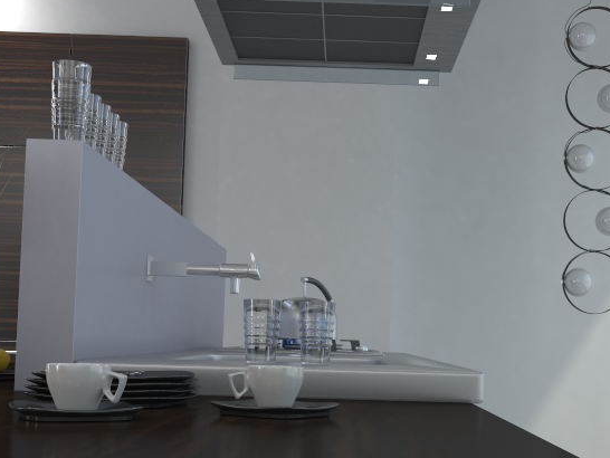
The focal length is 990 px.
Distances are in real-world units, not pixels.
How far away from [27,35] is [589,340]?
143 inches

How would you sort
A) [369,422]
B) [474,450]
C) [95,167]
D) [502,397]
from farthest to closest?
[502,397] → [95,167] → [369,422] → [474,450]

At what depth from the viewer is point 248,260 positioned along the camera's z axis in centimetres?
518

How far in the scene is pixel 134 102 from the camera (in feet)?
17.2

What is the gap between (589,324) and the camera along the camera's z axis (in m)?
5.93

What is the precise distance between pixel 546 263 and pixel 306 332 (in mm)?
4372

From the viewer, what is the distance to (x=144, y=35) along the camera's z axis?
5335 mm

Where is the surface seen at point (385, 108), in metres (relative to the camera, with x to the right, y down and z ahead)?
(0.43, -0.63, 5.25)

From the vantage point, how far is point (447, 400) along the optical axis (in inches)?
68.0

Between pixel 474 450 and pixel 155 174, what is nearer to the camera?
pixel 474 450

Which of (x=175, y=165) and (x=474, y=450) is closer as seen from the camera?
(x=474, y=450)

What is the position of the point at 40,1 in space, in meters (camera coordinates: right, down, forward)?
(-1.39, -1.19, 5.37)

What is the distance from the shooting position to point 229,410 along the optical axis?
133 cm

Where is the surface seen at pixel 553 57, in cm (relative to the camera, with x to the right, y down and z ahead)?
(154, -106, 612)

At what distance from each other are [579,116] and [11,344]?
140 inches

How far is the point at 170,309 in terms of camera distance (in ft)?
8.96

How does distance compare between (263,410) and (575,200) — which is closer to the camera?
(263,410)

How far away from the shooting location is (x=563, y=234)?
19.7 feet

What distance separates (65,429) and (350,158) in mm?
4207

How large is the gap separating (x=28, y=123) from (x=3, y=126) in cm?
13

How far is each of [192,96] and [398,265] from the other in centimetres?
164

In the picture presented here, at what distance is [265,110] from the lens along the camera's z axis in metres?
5.27

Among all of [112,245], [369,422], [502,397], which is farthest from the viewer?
[502,397]
